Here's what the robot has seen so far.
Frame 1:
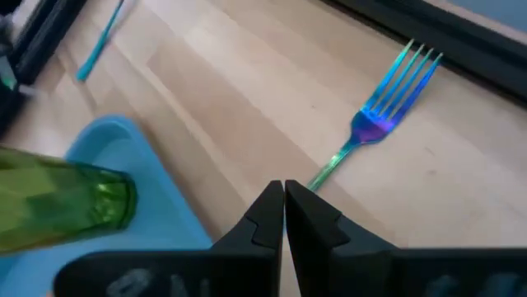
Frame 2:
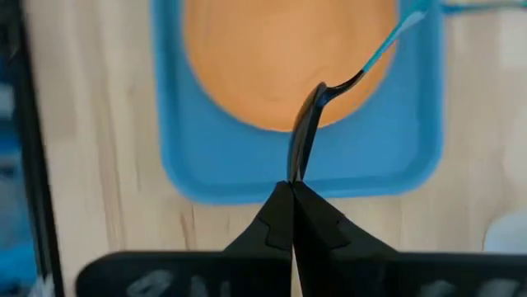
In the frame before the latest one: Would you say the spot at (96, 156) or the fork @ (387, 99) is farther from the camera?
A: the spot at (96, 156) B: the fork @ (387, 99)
A: the spot at (96, 156)
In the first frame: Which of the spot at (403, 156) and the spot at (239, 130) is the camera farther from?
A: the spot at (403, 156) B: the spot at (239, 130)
B: the spot at (239, 130)
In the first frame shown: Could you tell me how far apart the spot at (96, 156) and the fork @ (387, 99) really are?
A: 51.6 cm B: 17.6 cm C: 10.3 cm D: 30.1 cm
D: 30.1 cm
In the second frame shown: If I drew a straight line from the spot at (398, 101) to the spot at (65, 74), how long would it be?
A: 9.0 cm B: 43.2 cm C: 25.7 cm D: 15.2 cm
B: 43.2 cm
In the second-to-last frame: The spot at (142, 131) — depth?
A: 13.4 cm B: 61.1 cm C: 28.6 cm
C: 28.6 cm
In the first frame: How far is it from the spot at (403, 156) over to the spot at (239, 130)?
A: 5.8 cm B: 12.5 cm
B: 12.5 cm
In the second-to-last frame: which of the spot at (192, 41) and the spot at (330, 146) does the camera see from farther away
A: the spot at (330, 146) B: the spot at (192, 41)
B: the spot at (192, 41)
